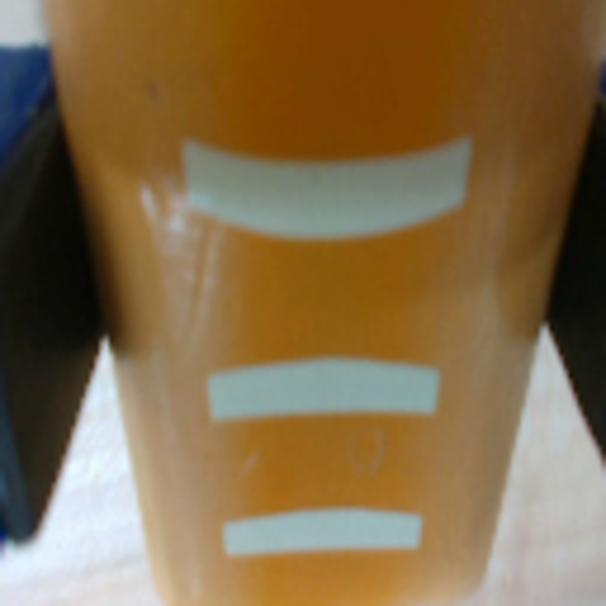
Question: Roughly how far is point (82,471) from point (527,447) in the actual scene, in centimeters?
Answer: 7.1

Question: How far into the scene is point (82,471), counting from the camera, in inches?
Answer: 3.7

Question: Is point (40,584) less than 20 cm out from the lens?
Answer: yes

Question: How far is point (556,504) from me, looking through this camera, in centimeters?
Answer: 10.0

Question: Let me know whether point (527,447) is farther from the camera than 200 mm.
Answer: no

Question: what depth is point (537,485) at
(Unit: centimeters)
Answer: 9.7

